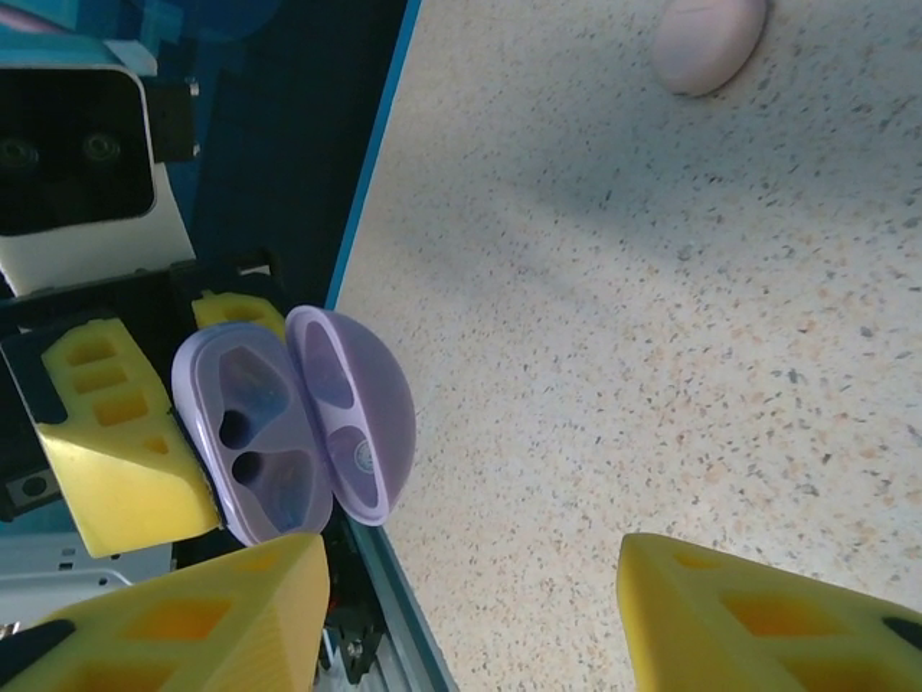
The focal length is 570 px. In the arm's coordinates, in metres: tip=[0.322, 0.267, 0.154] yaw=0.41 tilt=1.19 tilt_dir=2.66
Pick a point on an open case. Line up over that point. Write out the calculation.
Open case: pixel (252, 433)
Where the gripper would land: (881, 554)
Offset right in the picture ~ -0.035 m
Offset up in the picture ~ 0.025 m
Picture right, in the arm's axes = (cos(yaw), sin(yaw)) = (cos(0.41), sin(0.41)) = (0.917, 0.399)
Picture up, in the arm's axes = (-sin(yaw), cos(yaw)) = (-0.399, 0.917)
Move = offset right * picture right + offset up * picture up = -0.035 * (0.917, 0.399) + 0.025 * (-0.399, 0.917) = (-0.042, 0.009) m
Goal = tip + move = (0.322, 0.267) + (-0.042, 0.009) = (0.280, 0.276) m
Length of the move = sqrt((-0.042)**2 + 0.009**2) = 0.043 m
Lined up before moving (within 0.02 m)? 0.043 >= 0.02, so no
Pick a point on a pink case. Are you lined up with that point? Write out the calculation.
Pink case: pixel (708, 41)
Where the gripper would land: (881, 554)
Offset right in the picture ~ -0.007 m
Offset up in the picture ~ 0.195 m
Picture right, in the arm's axes = (cos(yaw), sin(yaw)) = (cos(0.41), sin(0.41)) = (0.917, 0.399)
Picture up, in the arm's axes = (-sin(yaw), cos(yaw)) = (-0.399, 0.917)
Move = offset right * picture right + offset up * picture up = -0.007 * (0.917, 0.399) + 0.195 * (-0.399, 0.917) = (-0.084, 0.176) m
Goal = tip + move = (0.322, 0.267) + (-0.084, 0.176) = (0.238, 0.443) m
Length of the move = sqrt((-0.084)**2 + 0.176**2) = 0.195 m
Lined up (within 0.02 m)? 0.195 >= 0.02, so no
